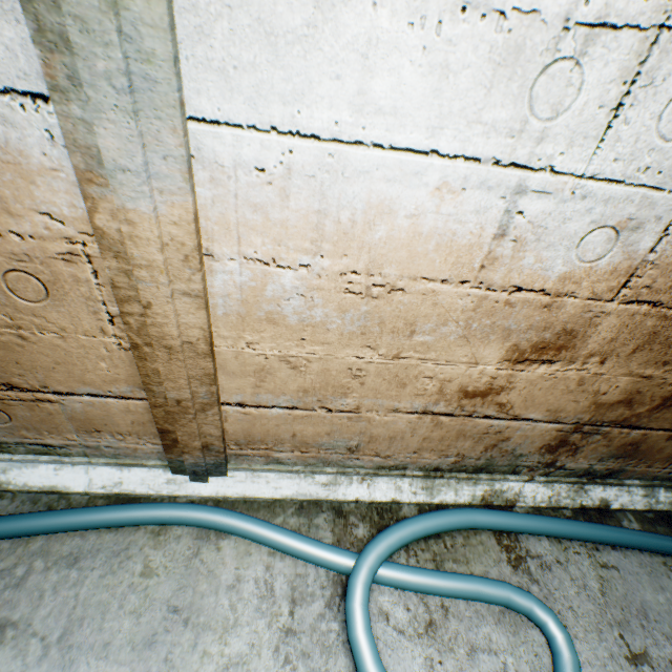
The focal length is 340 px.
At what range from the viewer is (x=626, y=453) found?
5.56 ft

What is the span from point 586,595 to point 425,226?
1.86 m

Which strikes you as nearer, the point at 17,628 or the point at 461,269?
the point at 461,269

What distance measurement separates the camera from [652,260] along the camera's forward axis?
3.34 feet

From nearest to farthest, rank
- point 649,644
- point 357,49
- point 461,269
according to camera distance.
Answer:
point 357,49 < point 461,269 < point 649,644

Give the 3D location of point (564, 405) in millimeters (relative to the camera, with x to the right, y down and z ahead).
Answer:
(980, 300, 1441)

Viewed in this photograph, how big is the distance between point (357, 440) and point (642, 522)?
5.65 feet

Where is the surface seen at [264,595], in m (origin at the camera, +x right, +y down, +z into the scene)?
(-0.30, 1.07, 1.39)

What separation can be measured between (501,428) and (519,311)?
0.67 m

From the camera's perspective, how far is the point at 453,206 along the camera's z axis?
896 millimetres

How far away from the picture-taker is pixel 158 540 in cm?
149

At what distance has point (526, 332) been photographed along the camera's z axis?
1178mm

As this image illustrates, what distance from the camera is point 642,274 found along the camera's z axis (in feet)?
3.43

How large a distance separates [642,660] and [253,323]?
2.09 meters

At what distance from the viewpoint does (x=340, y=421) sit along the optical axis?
146cm

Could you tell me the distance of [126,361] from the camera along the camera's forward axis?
120 centimetres

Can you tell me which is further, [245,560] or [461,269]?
[245,560]

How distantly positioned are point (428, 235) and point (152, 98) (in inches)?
28.4

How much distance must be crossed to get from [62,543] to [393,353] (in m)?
1.62

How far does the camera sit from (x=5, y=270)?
969 millimetres

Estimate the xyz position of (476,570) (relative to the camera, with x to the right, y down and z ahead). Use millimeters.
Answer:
(654, 1095, 1567)

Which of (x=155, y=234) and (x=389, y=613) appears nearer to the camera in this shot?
(x=155, y=234)

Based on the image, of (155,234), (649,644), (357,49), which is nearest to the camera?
(357,49)
